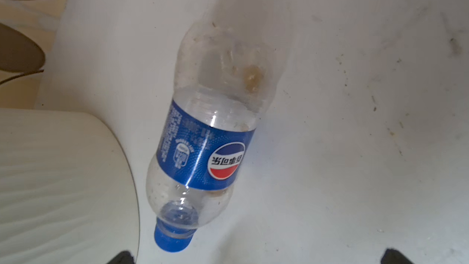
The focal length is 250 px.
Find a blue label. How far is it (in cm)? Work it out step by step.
Location: (201, 152)
Endpoints: (161, 137), (239, 165)
Size in pixels = √((239 − 161)² + (165 − 137)²) = 83 px
Real size ≈ 5.1 cm
Distance = focal length × real size ÷ size in pixels = 250 × 5.1 ÷ 83 = 15.4 cm
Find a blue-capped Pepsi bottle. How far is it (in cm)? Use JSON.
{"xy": [228, 71], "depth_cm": 13.5}
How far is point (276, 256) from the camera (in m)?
0.181
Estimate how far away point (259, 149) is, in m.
0.185
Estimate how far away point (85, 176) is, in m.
0.228
